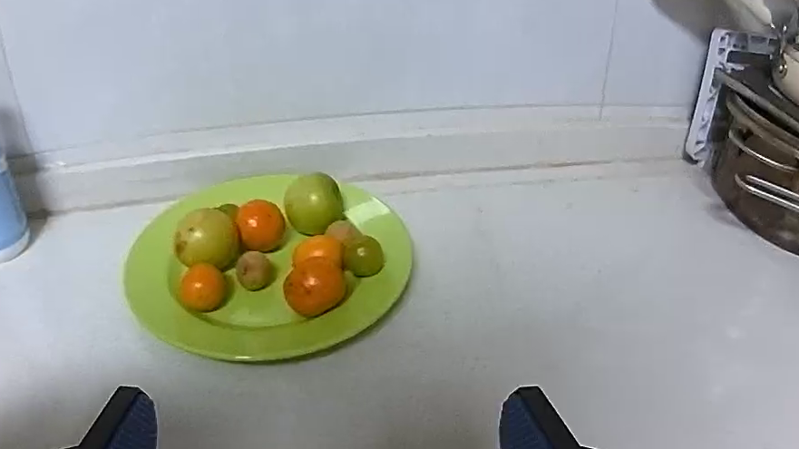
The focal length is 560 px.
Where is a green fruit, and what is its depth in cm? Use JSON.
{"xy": [312, 199], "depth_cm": 43.9}
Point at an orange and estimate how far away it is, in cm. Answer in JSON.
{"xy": [312, 285], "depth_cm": 36.6}
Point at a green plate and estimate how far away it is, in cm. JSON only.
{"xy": [257, 326], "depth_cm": 38.2}
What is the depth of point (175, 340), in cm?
35.5
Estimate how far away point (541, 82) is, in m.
0.518
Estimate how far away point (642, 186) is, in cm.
52.4
